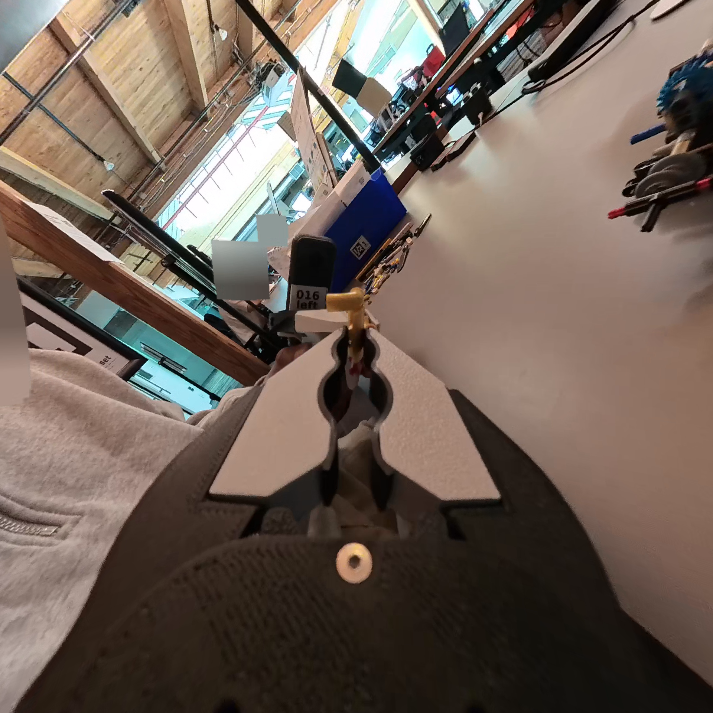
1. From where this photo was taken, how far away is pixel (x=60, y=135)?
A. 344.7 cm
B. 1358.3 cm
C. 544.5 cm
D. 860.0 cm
A
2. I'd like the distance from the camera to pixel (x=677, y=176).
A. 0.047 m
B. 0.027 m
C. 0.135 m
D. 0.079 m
C
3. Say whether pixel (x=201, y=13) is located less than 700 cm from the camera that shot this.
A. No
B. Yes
B
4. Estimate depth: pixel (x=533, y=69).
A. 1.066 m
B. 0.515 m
B
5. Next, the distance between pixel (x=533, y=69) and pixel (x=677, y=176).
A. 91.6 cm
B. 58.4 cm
B
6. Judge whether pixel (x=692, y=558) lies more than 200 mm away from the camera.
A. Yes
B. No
B
